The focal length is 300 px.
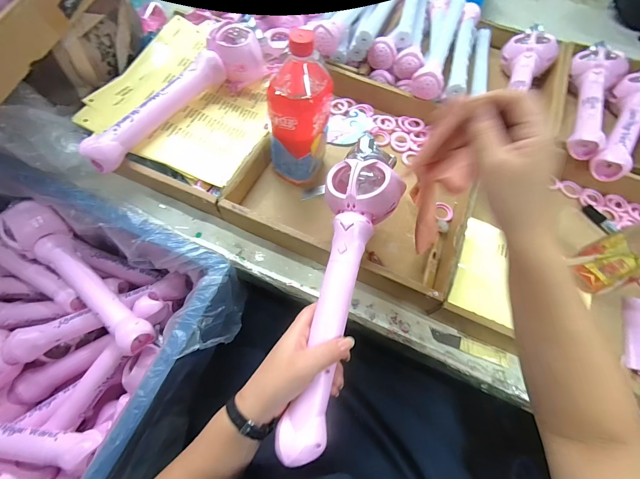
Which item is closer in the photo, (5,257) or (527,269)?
(527,269)

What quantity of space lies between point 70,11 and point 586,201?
866 mm

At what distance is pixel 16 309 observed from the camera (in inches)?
19.90

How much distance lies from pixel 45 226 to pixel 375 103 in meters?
0.76

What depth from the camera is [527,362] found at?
0.946ft

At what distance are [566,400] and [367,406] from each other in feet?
0.89

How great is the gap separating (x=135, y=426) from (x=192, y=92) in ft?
1.57

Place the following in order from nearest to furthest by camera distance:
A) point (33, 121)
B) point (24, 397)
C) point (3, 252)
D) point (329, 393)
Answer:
point (329, 393)
point (33, 121)
point (24, 397)
point (3, 252)

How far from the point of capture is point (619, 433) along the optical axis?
0.781 ft

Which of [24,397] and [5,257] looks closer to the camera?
[24,397]

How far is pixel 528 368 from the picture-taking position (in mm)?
291

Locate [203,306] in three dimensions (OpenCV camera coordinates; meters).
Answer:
(-0.155, 0.090, 0.404)

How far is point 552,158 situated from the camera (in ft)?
0.79

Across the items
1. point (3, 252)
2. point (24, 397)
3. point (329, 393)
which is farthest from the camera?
point (3, 252)

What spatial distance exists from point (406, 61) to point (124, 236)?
570 millimetres

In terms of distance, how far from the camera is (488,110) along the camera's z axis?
0.25 metres

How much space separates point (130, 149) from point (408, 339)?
1.622ft

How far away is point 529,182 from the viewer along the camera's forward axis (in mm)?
239

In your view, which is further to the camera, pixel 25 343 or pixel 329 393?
pixel 25 343

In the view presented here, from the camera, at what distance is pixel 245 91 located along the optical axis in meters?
0.56

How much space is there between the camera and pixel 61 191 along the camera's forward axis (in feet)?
1.50

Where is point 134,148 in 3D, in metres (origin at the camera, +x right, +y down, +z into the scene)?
(-0.285, -0.139, 0.466)

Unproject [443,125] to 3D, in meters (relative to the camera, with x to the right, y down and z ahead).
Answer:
(0.112, -0.103, 0.272)
